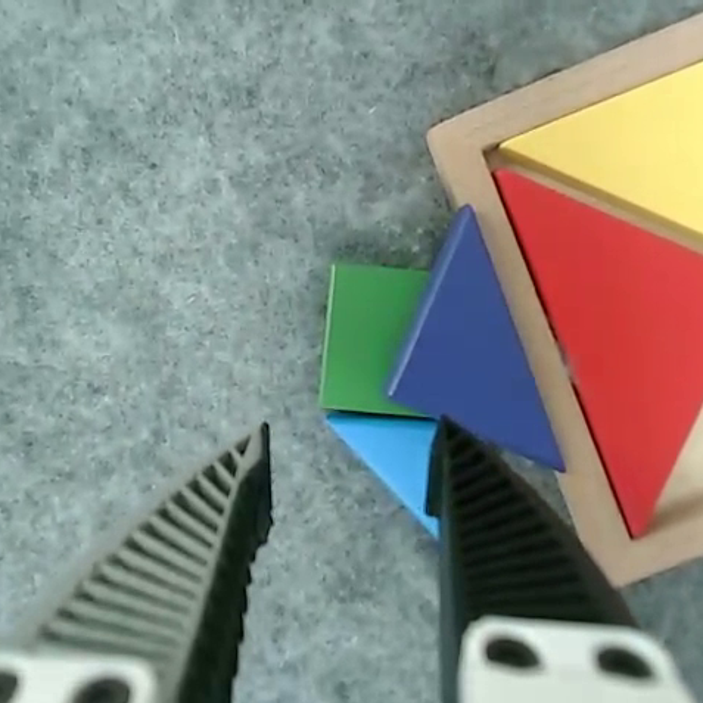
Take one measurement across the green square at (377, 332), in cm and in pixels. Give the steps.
Physical span ≈ 3.4 cm
Opposite edges: (371, 412), (382, 268)
Span in the image = √((382 - 371)² + (412 - 268)²) = 144 px
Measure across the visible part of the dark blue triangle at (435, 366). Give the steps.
Physical span ≈ 3.1 cm
Opposite edges: (389, 383), (518, 337)
Span in the image = √((518 - 389)² + (383 - 337)²) = 137 px
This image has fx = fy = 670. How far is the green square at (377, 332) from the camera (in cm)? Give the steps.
Depth = focal length × physical span / span in the image = 670 × 3.4 / 144 = 15.8 cm
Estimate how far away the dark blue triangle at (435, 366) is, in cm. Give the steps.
Depth = focal length × physical span / span in the image = 670 × 3.1 / 137 = 15.2 cm
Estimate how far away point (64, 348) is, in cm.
17.8
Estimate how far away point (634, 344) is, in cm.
15.4
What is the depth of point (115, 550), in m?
0.10
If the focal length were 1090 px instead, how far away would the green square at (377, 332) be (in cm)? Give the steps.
Depth = focal length × physical span / span in the image = 1090 × 3.4 / 144 = 25.7 cm
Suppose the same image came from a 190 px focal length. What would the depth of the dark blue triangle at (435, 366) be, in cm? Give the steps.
Depth = focal length × physical span / span in the image = 190 × 3.1 / 137 = 4.3 cm
